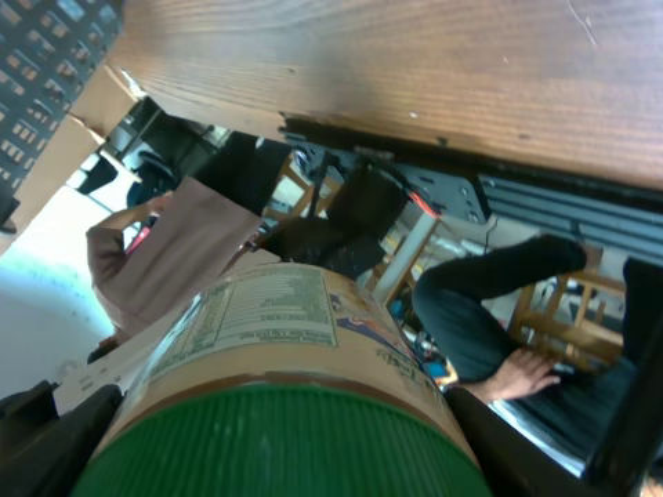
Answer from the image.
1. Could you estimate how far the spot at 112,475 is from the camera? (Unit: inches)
About 2.3 inches.
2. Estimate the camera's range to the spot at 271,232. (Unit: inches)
About 15.8 inches.
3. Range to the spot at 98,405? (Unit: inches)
About 3.3 inches.
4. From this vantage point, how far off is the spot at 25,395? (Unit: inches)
About 12.1 inches.
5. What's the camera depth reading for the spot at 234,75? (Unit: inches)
About 19.7 inches.
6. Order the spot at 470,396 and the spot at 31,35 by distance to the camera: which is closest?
The spot at 470,396.
